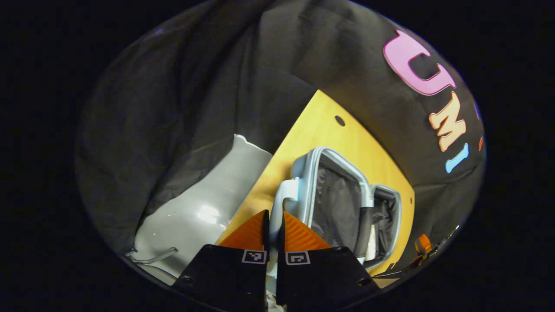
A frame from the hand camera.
whats closer to the camera the yellow wooden table located at 323,130 or the small pale-blue hard-shell suitcase located at 335,195

The small pale-blue hard-shell suitcase

Guess how far the point at 366,206 is from the lens.

25.0cm

Of the point at 305,209 and the point at 170,218, which lies nearer to the camera?

The point at 305,209

Does the point at 192,128 or the point at 171,204 sit farther from the camera?

The point at 171,204

Between the point at 308,122 and the point at 321,207, which is at greater depth?

The point at 308,122

Distance, the yellow wooden table located at 323,130 to the small pale-blue hard-shell suitcase located at 335,195?

23.3cm

Roughly how far is the point at 170,218 from the point at 171,204 in the actual scene?

9.8cm

